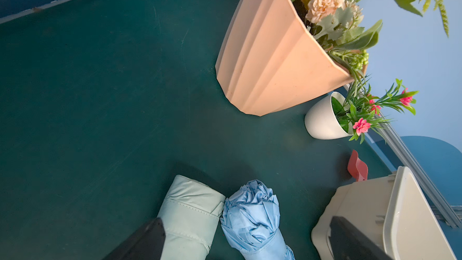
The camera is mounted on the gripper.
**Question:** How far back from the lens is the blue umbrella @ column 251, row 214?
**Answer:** Approx. 21.2 centimetres.

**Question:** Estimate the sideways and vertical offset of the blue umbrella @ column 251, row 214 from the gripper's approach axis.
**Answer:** 0.6 centimetres right, 10.4 centimetres down.

